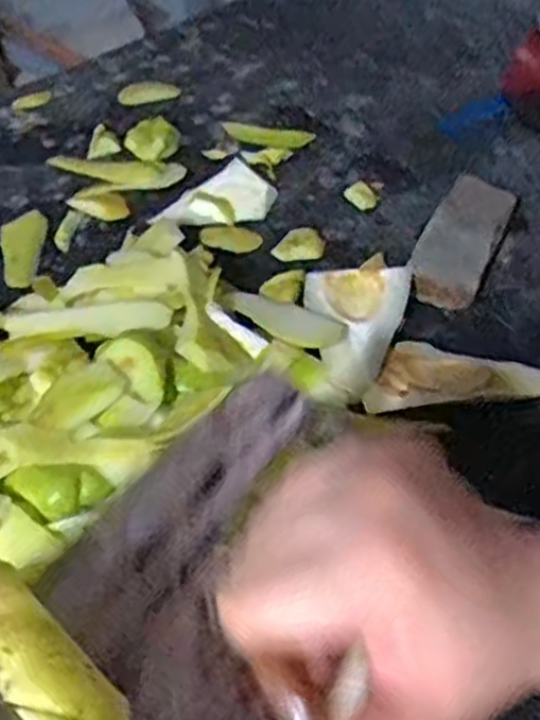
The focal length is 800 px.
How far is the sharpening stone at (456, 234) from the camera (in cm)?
55.7
